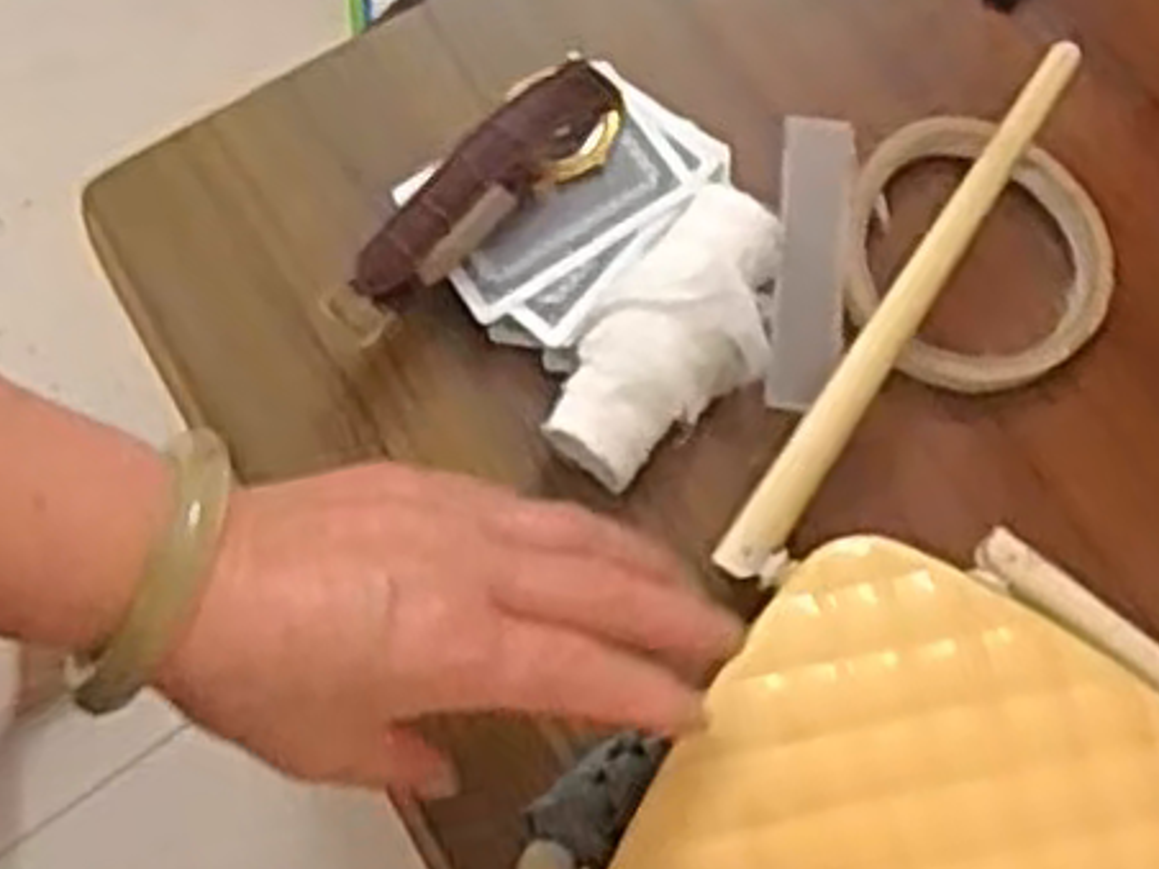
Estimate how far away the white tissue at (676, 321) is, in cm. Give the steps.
Edge pixels: (554, 451), (780, 224)
Actual span ~ 10.3 cm
Span in pixels = sqrt((780 - 554)**2 + (451 - 224)**2) = 320 px
Focal length ~ 1780 px
Distance from the camera = focal length * actual span / span in pixels = 1780 * 10.3 / 320 = 57.3 cm
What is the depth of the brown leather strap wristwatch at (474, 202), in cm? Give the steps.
Edge pixels: (329, 314), (616, 85)
Actual span ~ 11.9 cm
Span in pixels = sqrt((616 - 329)**2 + (314 - 85)**2) = 367 px
Distance from the camera = focal length * actual span / span in pixels = 1780 * 11.9 / 367 = 57.7 cm
